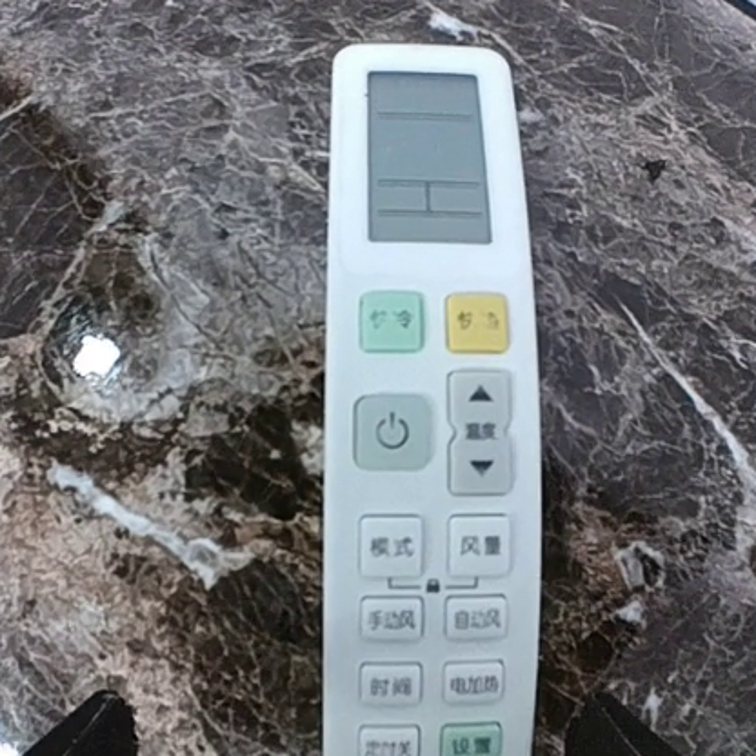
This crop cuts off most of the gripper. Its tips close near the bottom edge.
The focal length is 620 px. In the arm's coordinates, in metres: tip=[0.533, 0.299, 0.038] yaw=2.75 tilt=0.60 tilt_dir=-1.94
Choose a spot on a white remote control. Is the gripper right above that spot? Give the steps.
White remote control: at (431, 360)
Spot straight below the gripper: (353, 732)
Offset right in the image ~ 0.013 m
Offset up in the image ~ 0.062 m
Image right, in the arm's axes = (cos(yaw), sin(yaw)) = (cos(2.75), sin(2.75)) = (-0.924, 0.382)
Image up, in the arm's axes = (-sin(yaw), cos(yaw)) = (-0.382, -0.924)
Move = offset right * image right + offset up * image up = 0.013 * (-0.924, 0.382) + 0.062 * (-0.382, -0.924) = (-0.036, -0.052) m
Goal = tip + move = (0.533, 0.299) + (-0.036, -0.052) = (0.497, 0.247) m
Distance to move = sqrt((-0.036)**2 + (-0.052)**2) = 0.063 m
Lined up (within 0.02 m)? 0.063 >= 0.02, so no
